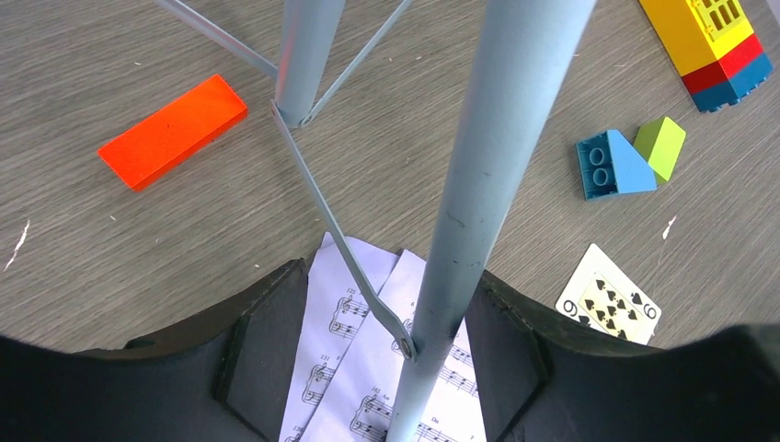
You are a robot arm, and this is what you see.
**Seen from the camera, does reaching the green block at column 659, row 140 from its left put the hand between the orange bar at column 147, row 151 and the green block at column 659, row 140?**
yes

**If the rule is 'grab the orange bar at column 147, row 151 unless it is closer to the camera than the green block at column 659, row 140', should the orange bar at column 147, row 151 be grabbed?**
no

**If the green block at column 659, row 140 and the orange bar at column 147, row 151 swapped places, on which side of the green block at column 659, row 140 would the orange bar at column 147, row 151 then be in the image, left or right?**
right

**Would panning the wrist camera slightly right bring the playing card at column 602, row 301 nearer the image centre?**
yes

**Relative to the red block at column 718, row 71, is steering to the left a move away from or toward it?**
away from

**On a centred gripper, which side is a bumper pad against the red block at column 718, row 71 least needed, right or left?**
left

